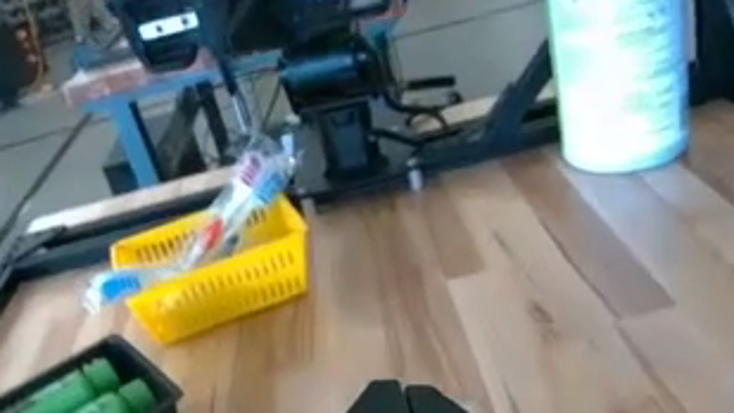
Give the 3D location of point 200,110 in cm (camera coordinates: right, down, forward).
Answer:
(-60.0, -33.9, 280.1)

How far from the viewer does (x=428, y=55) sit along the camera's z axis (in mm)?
3933

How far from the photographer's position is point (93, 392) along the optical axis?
471mm

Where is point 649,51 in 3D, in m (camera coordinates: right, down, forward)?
(0.221, -0.120, 0.632)

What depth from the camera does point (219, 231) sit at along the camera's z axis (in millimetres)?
625

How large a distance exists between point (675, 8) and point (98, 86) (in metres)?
1.387

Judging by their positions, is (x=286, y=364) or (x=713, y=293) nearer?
(x=713, y=293)

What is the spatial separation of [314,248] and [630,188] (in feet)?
0.892

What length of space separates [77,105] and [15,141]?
3720mm

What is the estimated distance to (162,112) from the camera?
2220mm

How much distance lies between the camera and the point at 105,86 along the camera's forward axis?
68.12 inches

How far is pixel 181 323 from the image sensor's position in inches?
23.02

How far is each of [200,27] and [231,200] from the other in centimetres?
16.5

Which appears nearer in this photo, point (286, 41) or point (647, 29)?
point (286, 41)

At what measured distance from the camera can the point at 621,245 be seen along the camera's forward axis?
0.573 metres

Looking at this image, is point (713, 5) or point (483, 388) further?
point (713, 5)

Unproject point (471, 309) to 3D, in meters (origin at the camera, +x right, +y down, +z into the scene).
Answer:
(0.073, 0.074, 0.542)

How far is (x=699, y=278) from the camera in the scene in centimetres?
51.3

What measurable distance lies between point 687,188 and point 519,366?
25.1cm

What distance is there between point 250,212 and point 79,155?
406.3 cm

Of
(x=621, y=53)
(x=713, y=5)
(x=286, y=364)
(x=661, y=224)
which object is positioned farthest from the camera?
(x=713, y=5)

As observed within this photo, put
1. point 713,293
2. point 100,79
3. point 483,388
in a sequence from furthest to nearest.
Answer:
point 100,79, point 713,293, point 483,388

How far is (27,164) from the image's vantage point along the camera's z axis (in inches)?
175.25
